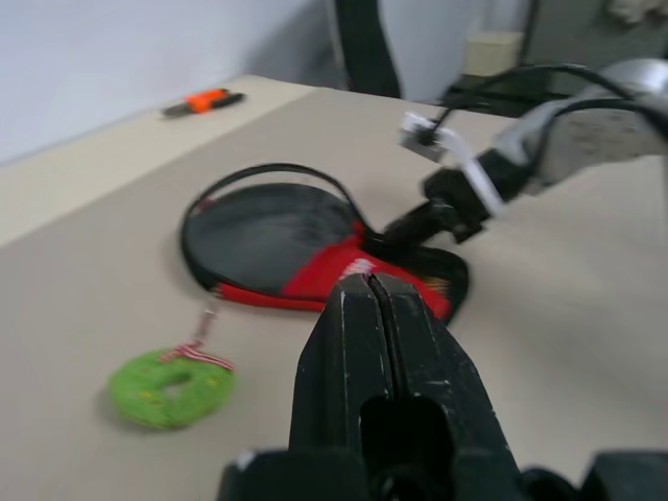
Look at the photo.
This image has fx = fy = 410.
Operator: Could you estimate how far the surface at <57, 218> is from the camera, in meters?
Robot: 0.458 metres
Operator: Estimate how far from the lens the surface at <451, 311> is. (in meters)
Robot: 0.320 metres
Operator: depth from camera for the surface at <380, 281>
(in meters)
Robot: 0.088 metres
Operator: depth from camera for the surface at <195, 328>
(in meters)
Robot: 0.320 metres
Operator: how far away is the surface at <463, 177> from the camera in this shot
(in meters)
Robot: 0.319 metres
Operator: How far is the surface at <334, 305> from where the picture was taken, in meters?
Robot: 0.078 metres
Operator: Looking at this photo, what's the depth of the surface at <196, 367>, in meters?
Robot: 0.281 metres
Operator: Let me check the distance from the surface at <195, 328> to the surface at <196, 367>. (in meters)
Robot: 0.045 metres
